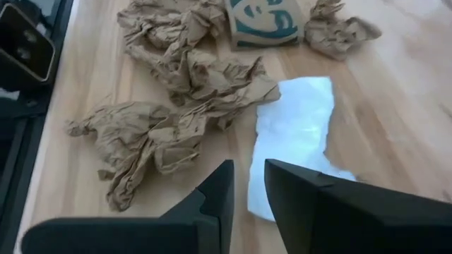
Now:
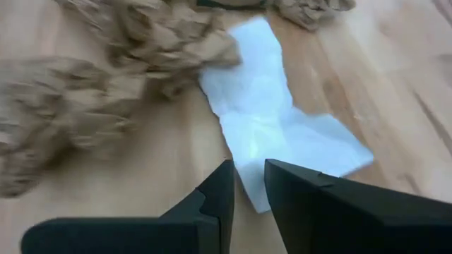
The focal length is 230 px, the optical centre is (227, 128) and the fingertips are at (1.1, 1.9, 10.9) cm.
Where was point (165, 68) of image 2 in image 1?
[221, 108]
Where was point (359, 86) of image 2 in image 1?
[389, 108]
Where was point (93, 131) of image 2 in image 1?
[173, 162]
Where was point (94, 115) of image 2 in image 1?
[173, 149]
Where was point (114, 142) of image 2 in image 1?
[188, 169]
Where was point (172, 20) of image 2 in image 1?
[221, 64]
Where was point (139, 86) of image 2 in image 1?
[203, 124]
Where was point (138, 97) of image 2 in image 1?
[202, 133]
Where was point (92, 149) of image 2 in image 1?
[171, 175]
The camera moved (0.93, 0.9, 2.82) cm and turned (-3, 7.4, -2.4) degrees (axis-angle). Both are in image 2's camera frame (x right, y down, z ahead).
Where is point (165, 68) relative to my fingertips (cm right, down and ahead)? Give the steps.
Same point in image 1: (221, 108)
Lens distortion: small
With the camera's turn undone = (221, 108) rotated by (3, -7.4, 2.4) degrees = (192, 95)
Shift in x = 192 - 165 = 27 px
Pixels from centre = 192 - 227 = -35 px
Depth = (focal length × move right - pixels from centre × move ahead) / shift = (230 × 0.93 - (-35) × 2.82) / 27 = (213.9 - (-98.7)) / 27 = 312.6 / 27 = 11.6 cm
Right of the camera = (x - centre x) × depth / focal length = (165 - 227) × 11.6 / 230 = -3.1 cm
Down from the camera = (y - centre y) × depth / focal length = (68 - 128) × 11.6 / 230 = -3.0 cm
Offset = (right, down, depth) - fingertips = (-3.1, -3.0, 11.6) - (1.1, 1.9, 10.9) = (-4.2, -4.9, 0.7) cm
Between the fingers? no
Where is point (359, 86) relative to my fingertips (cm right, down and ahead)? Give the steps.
Same point in image 1: (389, 108)
Lens distortion: small
With the camera's turn undone = (389, 108) rotated by (3, -7.4, 2.4) degrees = (350, 104)
Shift in y = 104 - 86 = 18 px
Pixels from centre = 104 - 128 = -24 px
Depth = (focal length × move down - pixels from centre × move ahead) / shift = (230 × 0.9 - (-24) × 2.82) / 18 = (207 - (-67.68)) / 18 = 274.68 / 18 = 15.3 cm
Right of the camera = (x - centre x) × depth / focal length = (359 - 227) × 15.3 / 230 = 8.8 cm
Down from the camera = (y - centre y) × depth / focal length = (86 - 128) × 15.3 / 230 = -2.8 cm
Offset = (right, down, depth) - fingertips = (8.8, -2.8, 15.3) - (1.1, 1.9, 10.9) = (7.7, -4.7, 4.4) cm
Between the fingers? no
